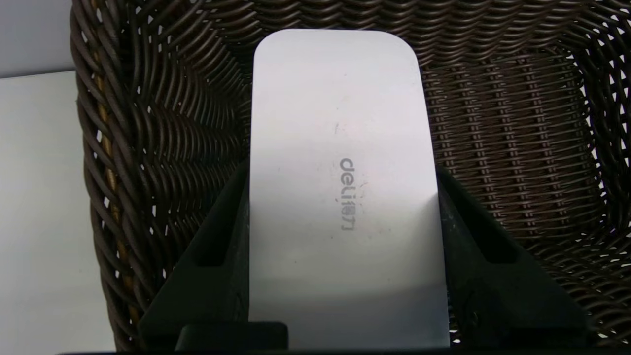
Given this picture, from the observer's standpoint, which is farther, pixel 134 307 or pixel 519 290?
pixel 134 307

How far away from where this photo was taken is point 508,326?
0.218 ft

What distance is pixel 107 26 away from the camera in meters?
0.11

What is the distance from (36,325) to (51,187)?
89 millimetres

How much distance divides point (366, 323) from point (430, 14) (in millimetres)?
152

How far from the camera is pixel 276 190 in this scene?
4.08 inches

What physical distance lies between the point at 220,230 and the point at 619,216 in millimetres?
242

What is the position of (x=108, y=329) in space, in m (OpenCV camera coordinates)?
(-0.134, 0.097, 0.204)

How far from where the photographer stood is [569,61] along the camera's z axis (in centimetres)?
21.3

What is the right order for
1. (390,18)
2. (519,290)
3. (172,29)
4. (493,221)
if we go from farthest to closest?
(390,18) → (172,29) → (493,221) → (519,290)

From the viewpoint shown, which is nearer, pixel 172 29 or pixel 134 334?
pixel 134 334

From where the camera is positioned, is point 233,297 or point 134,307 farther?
point 134,307

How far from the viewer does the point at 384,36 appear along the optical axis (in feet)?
0.41

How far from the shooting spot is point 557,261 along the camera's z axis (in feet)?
0.60

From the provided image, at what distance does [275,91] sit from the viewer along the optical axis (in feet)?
0.38

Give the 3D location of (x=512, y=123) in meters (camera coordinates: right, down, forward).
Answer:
(0.132, -0.038, 0.211)

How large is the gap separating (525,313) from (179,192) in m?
0.12

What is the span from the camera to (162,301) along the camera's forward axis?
0.07 m

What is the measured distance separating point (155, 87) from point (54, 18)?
0.296 ft

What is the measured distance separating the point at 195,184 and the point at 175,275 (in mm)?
78

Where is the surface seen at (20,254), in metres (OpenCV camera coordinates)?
(-0.192, 0.049, 0.205)

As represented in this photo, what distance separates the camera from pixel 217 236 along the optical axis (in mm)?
90

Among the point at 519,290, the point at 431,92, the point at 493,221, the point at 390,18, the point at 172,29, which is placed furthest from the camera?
the point at 431,92
